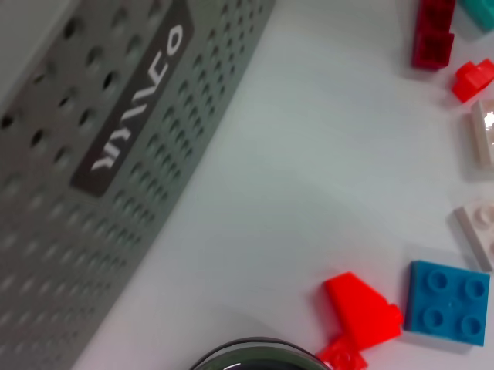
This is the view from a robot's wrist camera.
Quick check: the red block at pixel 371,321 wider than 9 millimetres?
yes
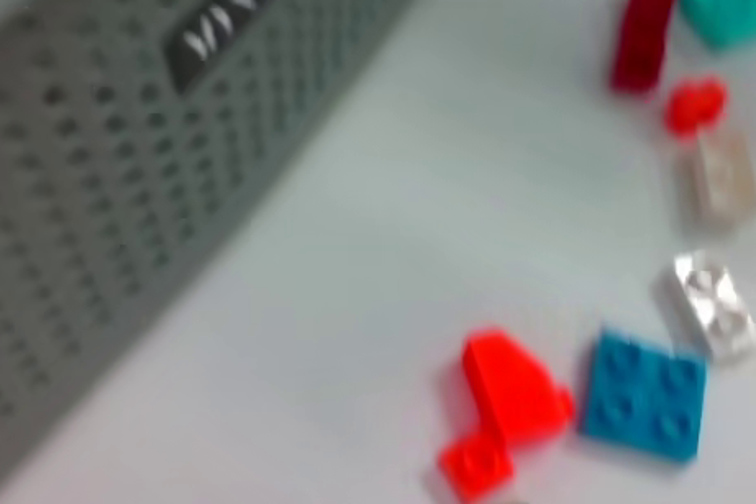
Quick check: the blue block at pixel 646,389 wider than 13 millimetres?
yes
